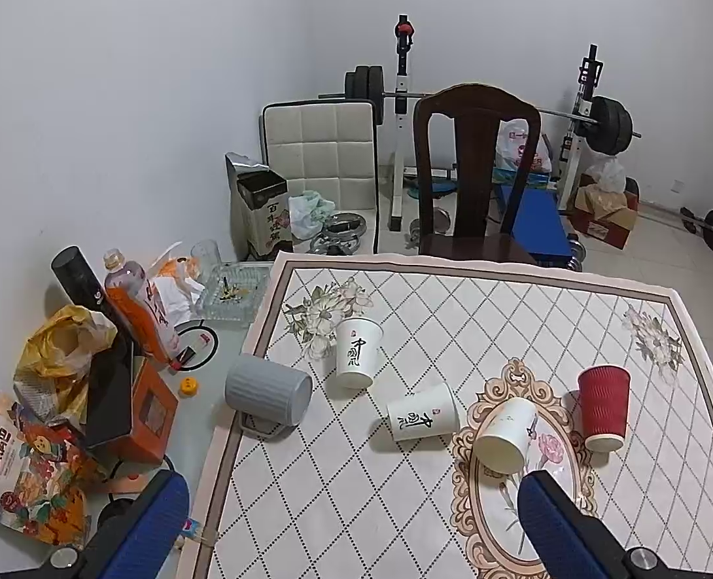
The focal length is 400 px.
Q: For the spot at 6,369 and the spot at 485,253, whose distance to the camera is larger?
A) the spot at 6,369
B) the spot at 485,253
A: B)
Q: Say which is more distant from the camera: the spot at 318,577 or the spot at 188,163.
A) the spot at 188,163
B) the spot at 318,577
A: A)
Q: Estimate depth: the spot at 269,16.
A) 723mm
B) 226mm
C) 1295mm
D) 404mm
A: C)
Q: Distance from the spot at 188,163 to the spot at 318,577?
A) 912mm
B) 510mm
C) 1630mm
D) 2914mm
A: A)
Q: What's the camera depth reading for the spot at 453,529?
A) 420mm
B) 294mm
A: A)
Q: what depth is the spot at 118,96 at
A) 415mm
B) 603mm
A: B)
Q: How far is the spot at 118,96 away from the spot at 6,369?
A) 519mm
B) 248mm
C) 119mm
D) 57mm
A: A)
